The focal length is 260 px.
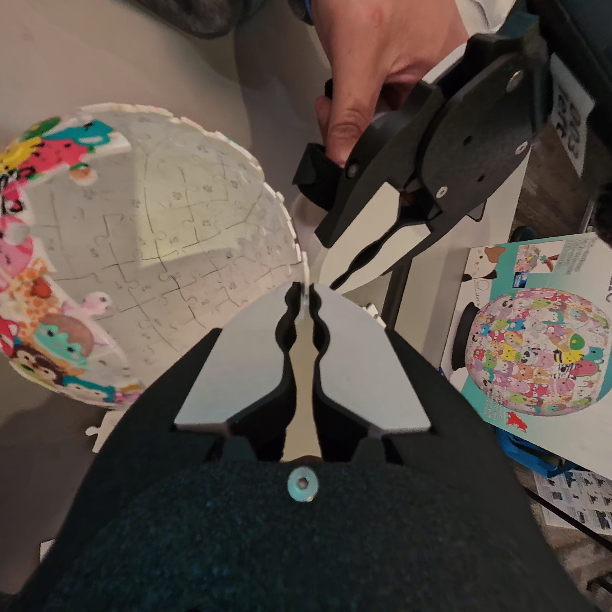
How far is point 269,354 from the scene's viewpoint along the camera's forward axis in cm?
8.3

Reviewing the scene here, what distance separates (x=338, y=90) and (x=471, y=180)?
7.8 cm

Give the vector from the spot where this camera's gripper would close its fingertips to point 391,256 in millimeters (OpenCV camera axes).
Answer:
(54, -21, 17)

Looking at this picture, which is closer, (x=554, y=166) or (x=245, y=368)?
(x=245, y=368)

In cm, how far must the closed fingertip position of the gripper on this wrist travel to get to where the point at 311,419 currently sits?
15.9

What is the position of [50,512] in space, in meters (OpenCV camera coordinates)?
(-0.168, 0.136, 0.169)

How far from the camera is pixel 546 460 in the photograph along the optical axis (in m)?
1.272

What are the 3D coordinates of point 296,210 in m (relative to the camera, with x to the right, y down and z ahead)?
(-0.006, -0.062, 0.167)

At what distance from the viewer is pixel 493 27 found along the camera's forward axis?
11.63 inches

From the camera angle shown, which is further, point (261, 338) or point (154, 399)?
point (261, 338)

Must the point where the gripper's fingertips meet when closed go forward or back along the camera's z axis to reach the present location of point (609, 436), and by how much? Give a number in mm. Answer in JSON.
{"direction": "forward", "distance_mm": 44}

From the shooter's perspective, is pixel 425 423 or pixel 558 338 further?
pixel 558 338

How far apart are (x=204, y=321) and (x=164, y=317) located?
1.00 inches

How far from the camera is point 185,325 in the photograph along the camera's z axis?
0.180m

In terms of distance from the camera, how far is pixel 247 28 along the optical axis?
195 millimetres

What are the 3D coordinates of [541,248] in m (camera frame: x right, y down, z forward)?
(0.233, -0.057, 0.254)

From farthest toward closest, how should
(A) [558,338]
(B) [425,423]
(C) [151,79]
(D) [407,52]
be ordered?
(A) [558,338], (C) [151,79], (D) [407,52], (B) [425,423]

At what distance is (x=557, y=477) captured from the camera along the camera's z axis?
4.912 ft

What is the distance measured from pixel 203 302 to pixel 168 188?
0.077 metres

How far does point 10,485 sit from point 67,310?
0.630 feet

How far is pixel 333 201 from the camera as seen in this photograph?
0.132m

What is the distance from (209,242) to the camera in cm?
17.8

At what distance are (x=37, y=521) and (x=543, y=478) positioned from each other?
2.271m

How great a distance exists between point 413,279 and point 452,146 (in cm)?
19.5

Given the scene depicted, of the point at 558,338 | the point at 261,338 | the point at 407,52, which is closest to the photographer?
the point at 261,338

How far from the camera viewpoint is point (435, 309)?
0.307m

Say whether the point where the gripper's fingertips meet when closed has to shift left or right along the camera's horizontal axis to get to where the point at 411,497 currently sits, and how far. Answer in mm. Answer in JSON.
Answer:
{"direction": "right", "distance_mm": 20}
